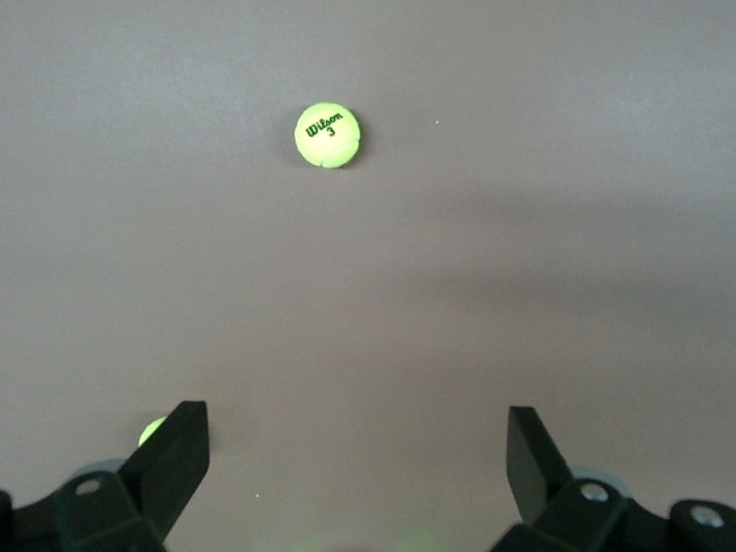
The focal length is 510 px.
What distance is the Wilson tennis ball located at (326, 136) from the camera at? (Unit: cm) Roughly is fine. 52 cm.
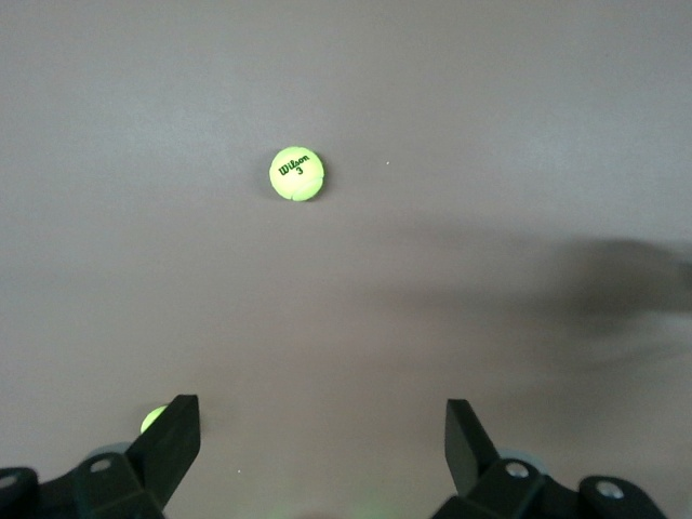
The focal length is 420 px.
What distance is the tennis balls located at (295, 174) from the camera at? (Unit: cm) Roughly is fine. 52 cm.
